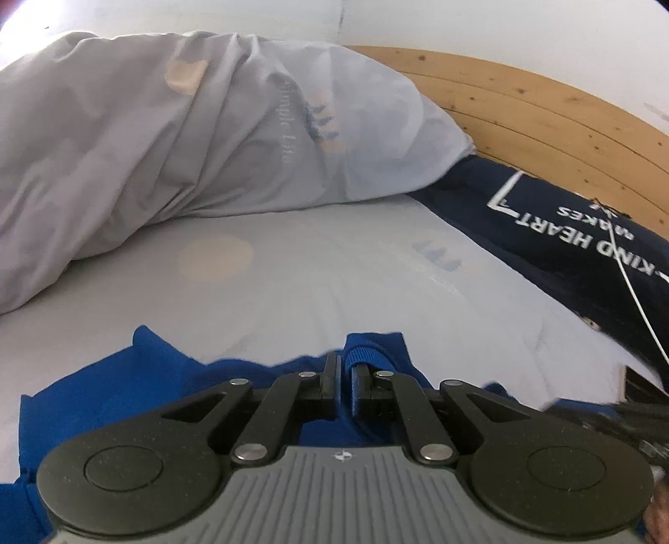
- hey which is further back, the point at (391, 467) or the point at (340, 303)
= point at (340, 303)
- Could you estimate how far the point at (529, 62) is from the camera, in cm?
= 55.4
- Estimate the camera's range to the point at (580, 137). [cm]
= 52.5
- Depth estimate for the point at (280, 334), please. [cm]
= 27.6
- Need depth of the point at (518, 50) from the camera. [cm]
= 56.1
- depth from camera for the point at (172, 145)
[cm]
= 34.7
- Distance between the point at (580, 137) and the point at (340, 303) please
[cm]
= 71.3
